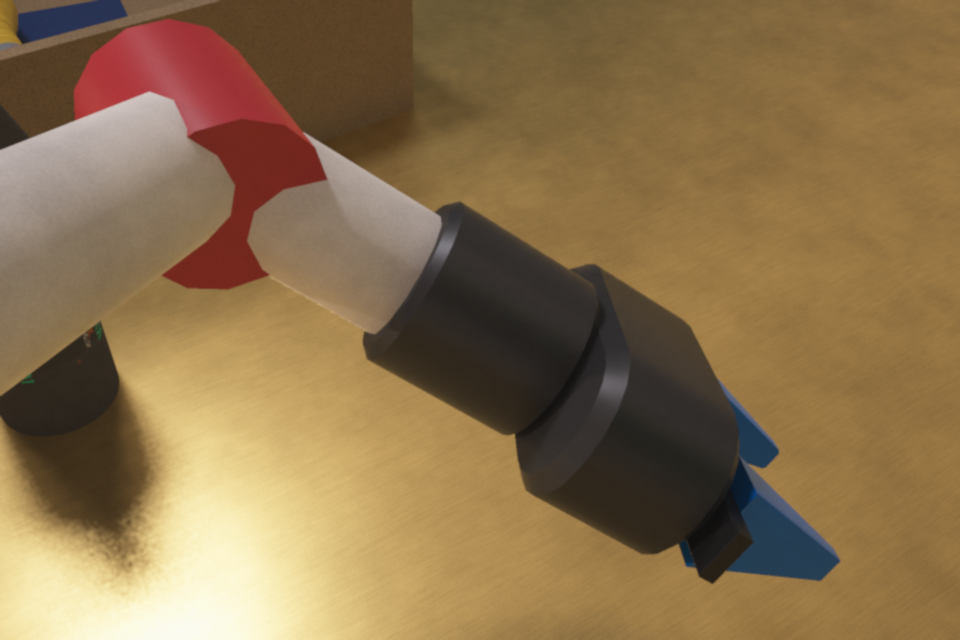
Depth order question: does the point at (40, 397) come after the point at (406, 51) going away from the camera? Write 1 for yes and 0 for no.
0

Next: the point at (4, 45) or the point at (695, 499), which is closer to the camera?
Going with the point at (695, 499).

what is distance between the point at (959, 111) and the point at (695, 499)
My estimate is 596 mm.

